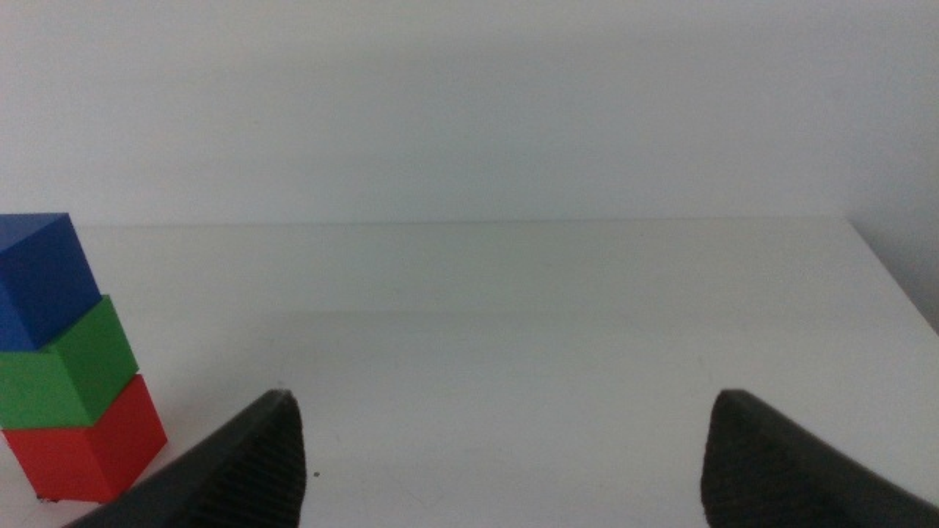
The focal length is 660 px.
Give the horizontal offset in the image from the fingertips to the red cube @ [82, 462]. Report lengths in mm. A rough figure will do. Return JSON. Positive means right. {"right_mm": -210}
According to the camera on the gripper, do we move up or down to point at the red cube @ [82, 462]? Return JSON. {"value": "down"}
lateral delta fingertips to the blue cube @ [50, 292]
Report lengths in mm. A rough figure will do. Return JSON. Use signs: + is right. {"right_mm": -213}
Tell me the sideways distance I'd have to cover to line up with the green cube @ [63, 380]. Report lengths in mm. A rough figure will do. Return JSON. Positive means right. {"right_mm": -209}
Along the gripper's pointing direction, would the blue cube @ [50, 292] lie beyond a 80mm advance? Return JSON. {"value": true}
